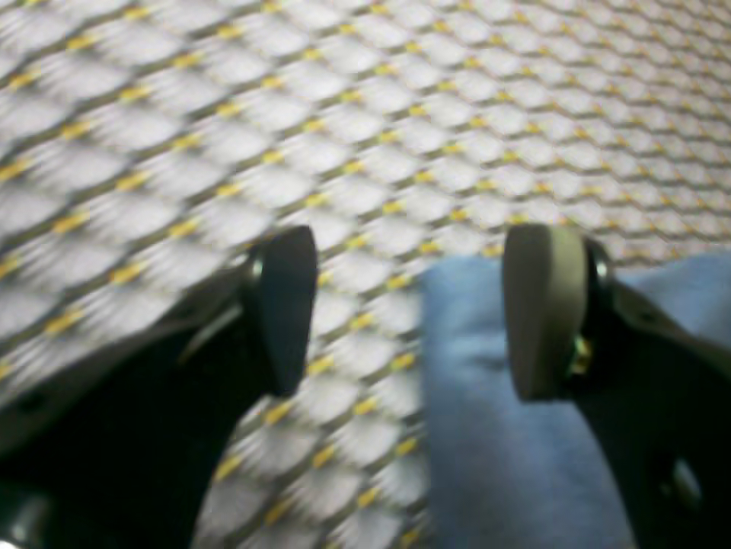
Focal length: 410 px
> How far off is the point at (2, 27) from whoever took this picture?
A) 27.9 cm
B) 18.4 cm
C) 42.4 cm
B)
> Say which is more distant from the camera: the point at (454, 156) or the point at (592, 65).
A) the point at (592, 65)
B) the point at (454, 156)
A)
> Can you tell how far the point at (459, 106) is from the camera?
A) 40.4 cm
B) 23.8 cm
B)
